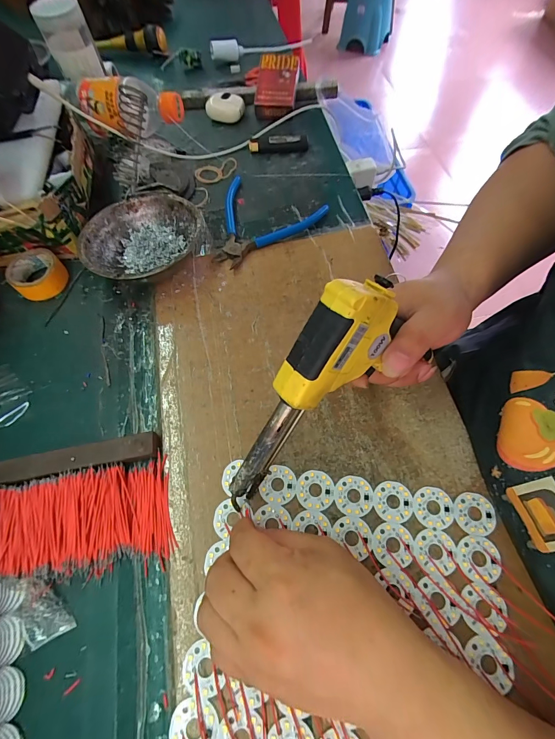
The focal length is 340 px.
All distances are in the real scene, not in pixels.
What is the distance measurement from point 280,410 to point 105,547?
0.563ft

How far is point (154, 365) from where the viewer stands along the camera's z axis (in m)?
0.330

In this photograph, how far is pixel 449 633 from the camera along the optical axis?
0.228m

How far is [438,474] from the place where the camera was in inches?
10.80

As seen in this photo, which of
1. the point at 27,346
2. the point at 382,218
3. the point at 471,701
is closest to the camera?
the point at 471,701

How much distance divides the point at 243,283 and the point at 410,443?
23.2 cm

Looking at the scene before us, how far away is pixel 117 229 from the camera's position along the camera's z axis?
15.18 inches

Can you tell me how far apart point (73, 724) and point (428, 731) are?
0.222 meters

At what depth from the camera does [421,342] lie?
0.223 metres

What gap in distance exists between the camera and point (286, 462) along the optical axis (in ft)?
0.927

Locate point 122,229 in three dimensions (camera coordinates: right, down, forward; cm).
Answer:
(-17.8, -16.2, 38.9)

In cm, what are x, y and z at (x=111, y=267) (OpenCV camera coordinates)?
(-18.3, -11.2, 37.2)

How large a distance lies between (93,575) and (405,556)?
23.3 cm

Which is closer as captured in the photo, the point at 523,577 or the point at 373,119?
the point at 523,577

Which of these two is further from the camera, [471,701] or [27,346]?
[27,346]

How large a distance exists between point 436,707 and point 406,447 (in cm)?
16.0

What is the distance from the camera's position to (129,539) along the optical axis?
0.844 ft

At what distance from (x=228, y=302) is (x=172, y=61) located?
20.58 inches

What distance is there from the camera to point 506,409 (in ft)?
0.807

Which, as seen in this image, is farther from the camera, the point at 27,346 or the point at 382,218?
the point at 382,218

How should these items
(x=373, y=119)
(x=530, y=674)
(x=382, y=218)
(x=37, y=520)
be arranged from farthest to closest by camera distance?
(x=382, y=218) > (x=373, y=119) > (x=37, y=520) > (x=530, y=674)

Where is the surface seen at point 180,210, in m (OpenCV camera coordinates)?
(-0.109, -0.179, 0.381)

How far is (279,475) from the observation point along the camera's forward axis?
0.277 metres
